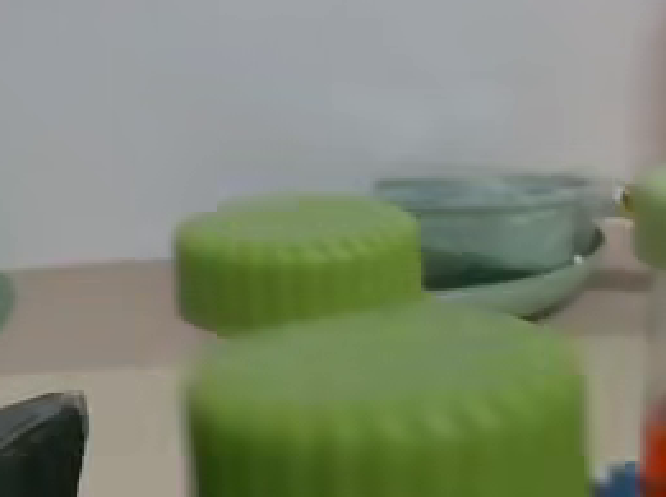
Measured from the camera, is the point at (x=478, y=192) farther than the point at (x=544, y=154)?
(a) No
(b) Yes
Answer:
a
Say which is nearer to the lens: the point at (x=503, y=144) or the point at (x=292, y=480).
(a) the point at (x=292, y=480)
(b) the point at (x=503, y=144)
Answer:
a
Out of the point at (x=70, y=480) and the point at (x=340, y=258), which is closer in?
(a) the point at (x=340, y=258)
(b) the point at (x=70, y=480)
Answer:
b
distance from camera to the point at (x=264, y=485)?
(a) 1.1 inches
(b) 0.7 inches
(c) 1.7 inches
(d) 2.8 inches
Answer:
d
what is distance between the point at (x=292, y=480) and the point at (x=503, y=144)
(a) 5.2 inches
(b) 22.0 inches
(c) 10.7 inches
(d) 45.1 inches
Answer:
b
